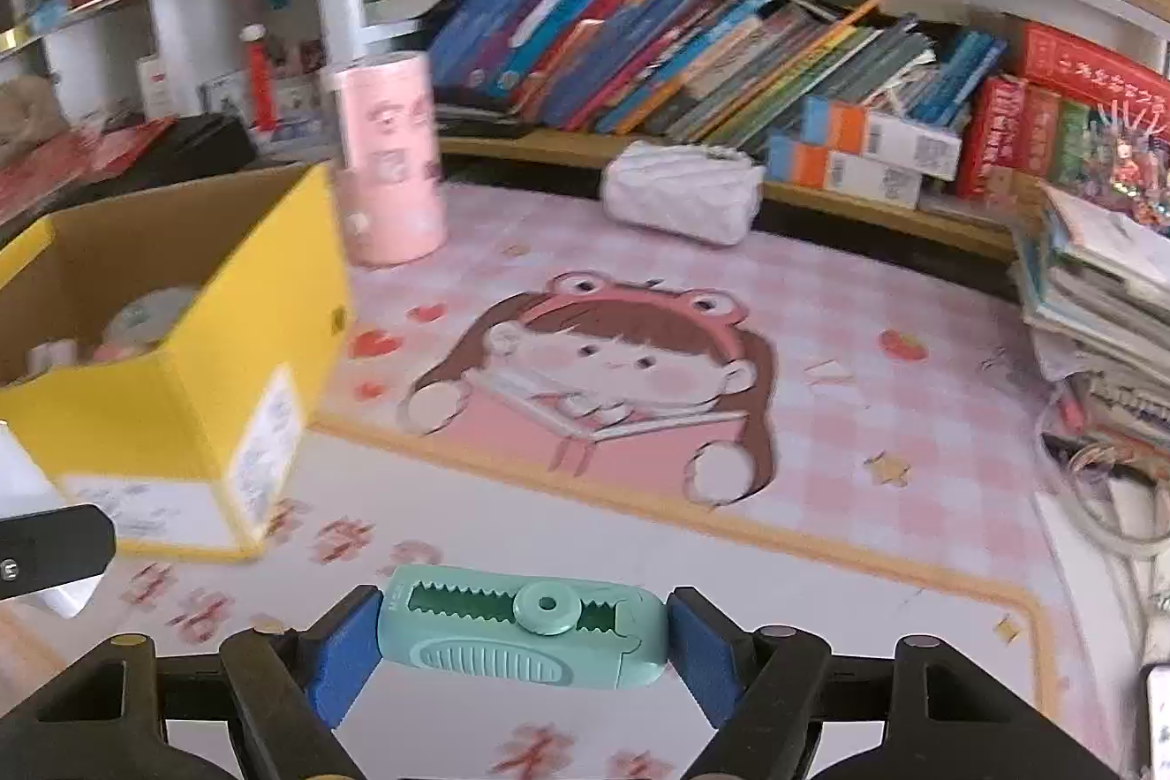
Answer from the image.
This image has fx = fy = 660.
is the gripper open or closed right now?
It's closed on a mint-green plastic tool, with the jaws held apart by it.

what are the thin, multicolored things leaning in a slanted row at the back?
They're books leaning on a shelf.

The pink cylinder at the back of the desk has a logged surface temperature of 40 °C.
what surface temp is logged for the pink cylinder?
It's logged at 40 °C.

Can u tell how long the item at column 524, row 639 is
In m, please.
0.058 meters.

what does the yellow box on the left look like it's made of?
It looks like cardboard.

